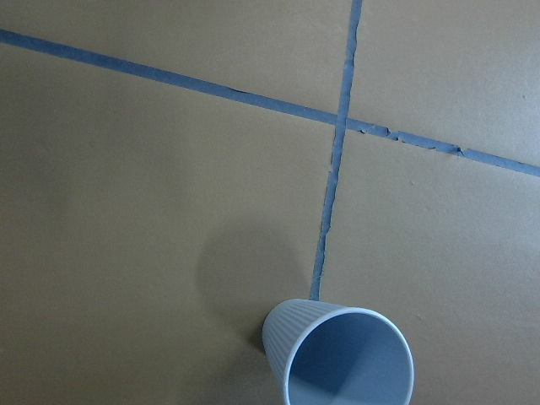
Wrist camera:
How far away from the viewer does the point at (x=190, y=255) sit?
315 mm.

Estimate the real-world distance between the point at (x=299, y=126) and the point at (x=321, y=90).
40 mm.

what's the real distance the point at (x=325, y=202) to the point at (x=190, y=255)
125 mm.

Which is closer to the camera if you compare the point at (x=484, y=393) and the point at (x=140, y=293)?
The point at (x=140, y=293).

